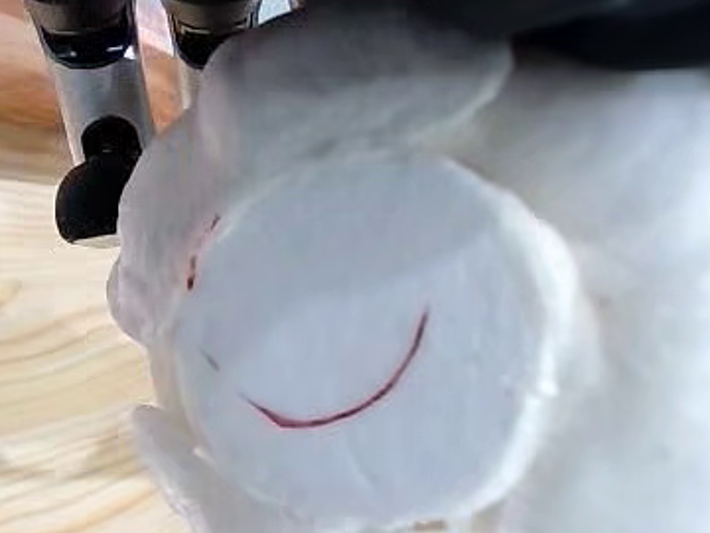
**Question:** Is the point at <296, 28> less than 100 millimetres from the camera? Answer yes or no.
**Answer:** Yes.

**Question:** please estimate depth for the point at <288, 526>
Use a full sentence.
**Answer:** From where the picture was taken, the point at <288, 526> is about 69 millimetres away.

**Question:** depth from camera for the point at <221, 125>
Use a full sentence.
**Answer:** Looking through the camera, the point at <221, 125> is about 69 millimetres away.

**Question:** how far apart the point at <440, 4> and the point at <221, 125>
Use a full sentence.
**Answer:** In the real scene, the point at <440, 4> and the point at <221, 125> are separated by 26 millimetres, point to point.

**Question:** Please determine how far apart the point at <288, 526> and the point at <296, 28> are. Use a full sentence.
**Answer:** The segment joining the point at <288, 526> and the point at <296, 28> has a length of 57 millimetres.

